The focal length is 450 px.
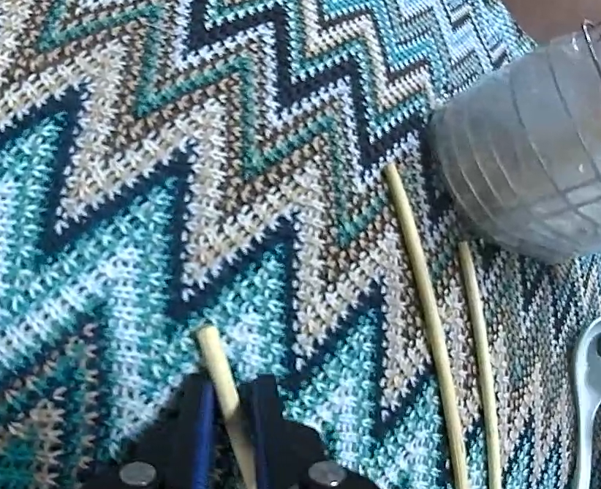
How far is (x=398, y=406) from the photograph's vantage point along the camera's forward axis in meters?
0.15

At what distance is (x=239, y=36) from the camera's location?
0.16 meters

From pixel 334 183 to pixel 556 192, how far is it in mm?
92

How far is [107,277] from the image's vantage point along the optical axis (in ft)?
0.36

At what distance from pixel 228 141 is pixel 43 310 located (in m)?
0.08

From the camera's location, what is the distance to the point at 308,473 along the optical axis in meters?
0.08

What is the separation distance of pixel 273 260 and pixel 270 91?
0.07m

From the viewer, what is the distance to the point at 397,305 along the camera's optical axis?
16.2 cm

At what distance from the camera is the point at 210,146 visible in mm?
138

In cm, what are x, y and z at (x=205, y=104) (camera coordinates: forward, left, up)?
(14.2, 3.0, 4.7)

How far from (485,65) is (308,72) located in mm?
174

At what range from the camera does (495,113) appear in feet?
0.56

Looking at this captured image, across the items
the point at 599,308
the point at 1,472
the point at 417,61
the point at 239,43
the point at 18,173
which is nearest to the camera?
the point at 1,472

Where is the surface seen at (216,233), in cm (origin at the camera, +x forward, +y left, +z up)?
(13.1, 2.5, 0.3)

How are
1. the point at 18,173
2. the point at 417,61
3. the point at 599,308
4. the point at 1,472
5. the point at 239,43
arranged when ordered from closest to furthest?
1. the point at 1,472
2. the point at 18,173
3. the point at 239,43
4. the point at 417,61
5. the point at 599,308

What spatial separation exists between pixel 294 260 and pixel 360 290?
0.091ft

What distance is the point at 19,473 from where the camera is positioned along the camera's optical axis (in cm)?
8.2

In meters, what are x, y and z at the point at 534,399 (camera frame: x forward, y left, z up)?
(0.200, -0.123, -0.076)

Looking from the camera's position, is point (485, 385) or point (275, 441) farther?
point (485, 385)

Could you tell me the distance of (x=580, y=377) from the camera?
22.7cm

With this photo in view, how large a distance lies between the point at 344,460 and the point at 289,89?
13.2cm

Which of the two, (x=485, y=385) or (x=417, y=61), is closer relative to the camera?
(x=485, y=385)

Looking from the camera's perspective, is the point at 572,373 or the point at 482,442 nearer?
the point at 482,442
